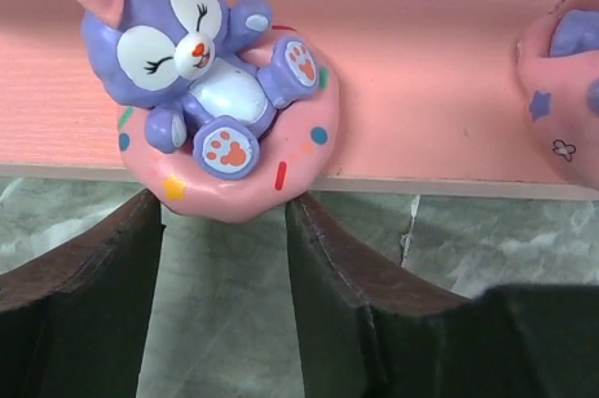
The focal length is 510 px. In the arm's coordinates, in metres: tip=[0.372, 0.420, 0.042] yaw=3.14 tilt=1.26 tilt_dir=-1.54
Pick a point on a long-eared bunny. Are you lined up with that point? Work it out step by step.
Long-eared bunny: pixel (166, 38)
Spot straight below the gripper: (222, 201)
Gap right in the picture: about -0.006 m
Gap up in the picture: about 0.023 m
Picture right, in the arm's axes = (cos(yaw), sin(yaw)) = (cos(3.14), sin(3.14)) = (-1.000, 0.002)
Picture up, in the arm's axes = (-sin(yaw), cos(yaw)) = (-0.002, -1.000)
Move = gap right * picture right + gap up * picture up = -0.006 * (-1.000, 0.002) + 0.023 * (-0.002, -1.000) = (0.006, -0.023) m
Goal = tip + move = (0.372, 0.420) + (0.006, -0.023) = (0.378, 0.397) m
Length of the move = sqrt(0.006^2 + (-0.023)^2) = 0.024 m
Lined up (within 0.02 m)? 0.024 >= 0.02, so no
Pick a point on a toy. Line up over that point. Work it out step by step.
Toy: pixel (582, 51)
Spot straight below the gripper: (222, 201)
Gap right in the picture: about 0.096 m
Gap up in the picture: about 0.030 m
Picture right, in the arm's axes = (cos(yaw), sin(yaw)) = (cos(3.14), sin(3.14)) = (-1.000, 0.002)
Picture up, in the arm's axes = (-sin(yaw), cos(yaw)) = (-0.002, -1.000)
Move = gap right * picture right + gap up * picture up = 0.096 * (-1.000, 0.002) + 0.030 * (-0.002, -1.000) = (-0.096, -0.030) m
Goal = tip + move = (0.372, 0.420) + (-0.096, -0.030) = (0.276, 0.390) m
Length of the move = sqrt((-0.096)^2 + (-0.030)^2) = 0.101 m
Lined up to begin with (within 0.02 m)? 0.101 >= 0.02, so no
